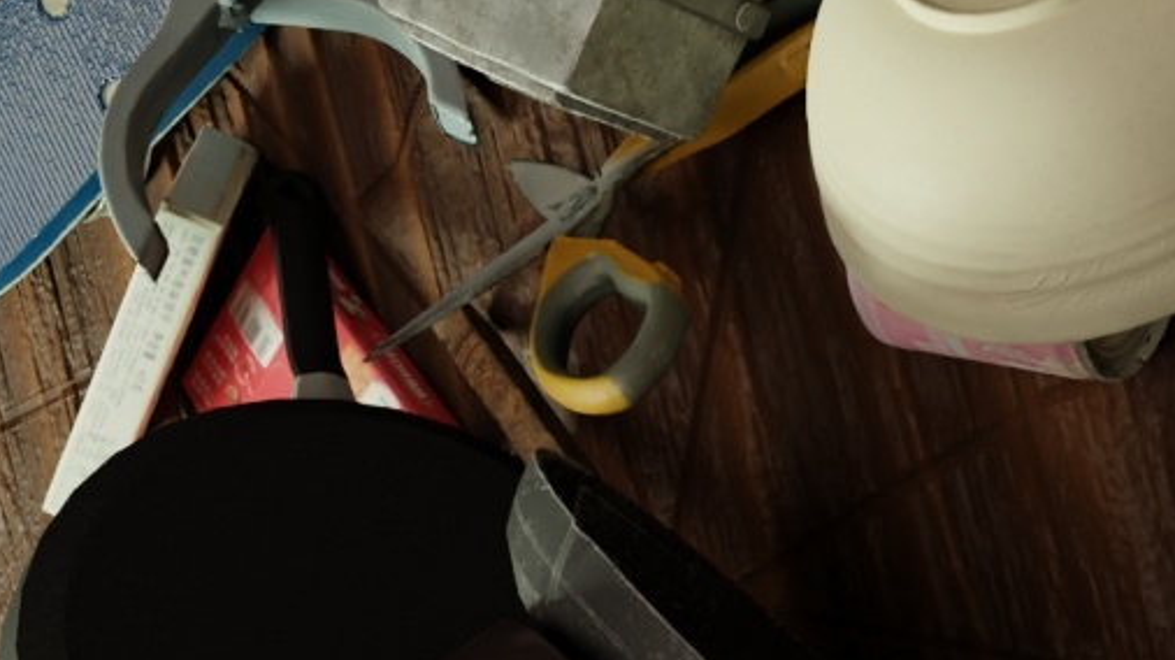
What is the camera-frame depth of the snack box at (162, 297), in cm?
84.9
